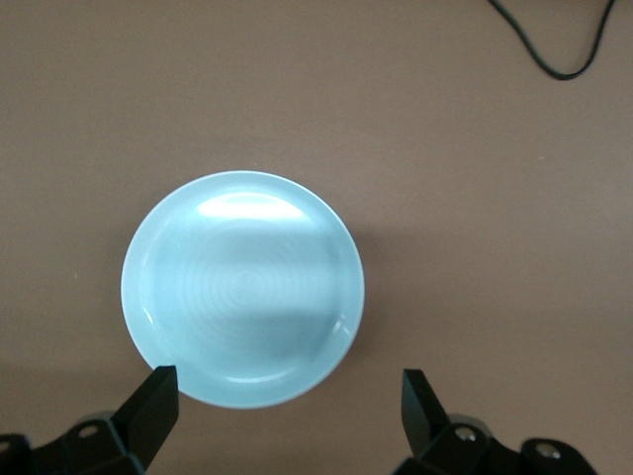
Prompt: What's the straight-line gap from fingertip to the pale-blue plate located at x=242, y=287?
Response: 15.3 centimeters

